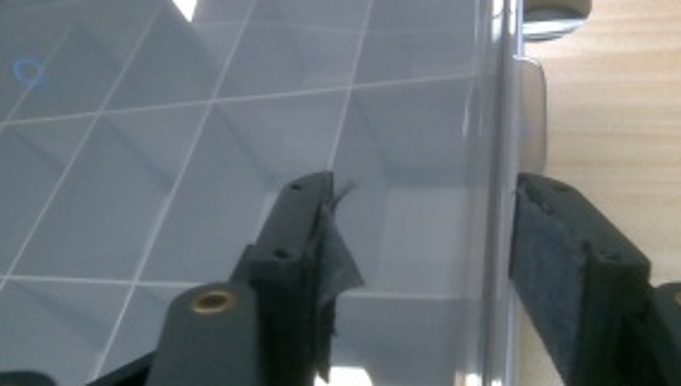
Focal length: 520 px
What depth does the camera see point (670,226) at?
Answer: Looks like 18.5 cm.
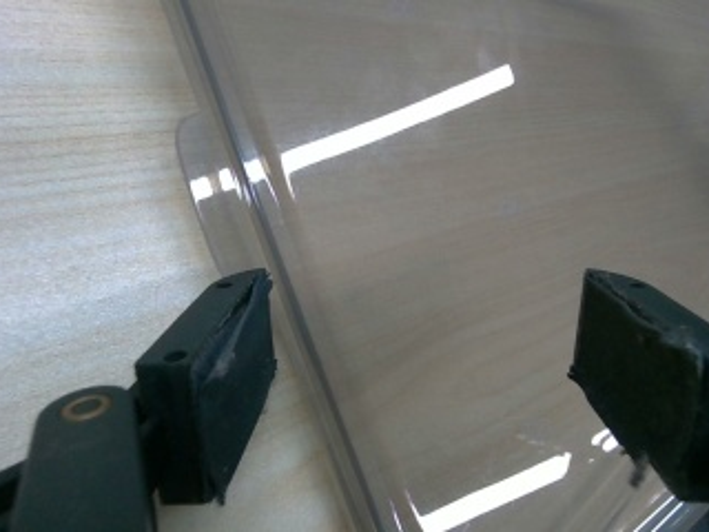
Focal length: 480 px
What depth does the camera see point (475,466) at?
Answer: Looks like 12.3 cm.
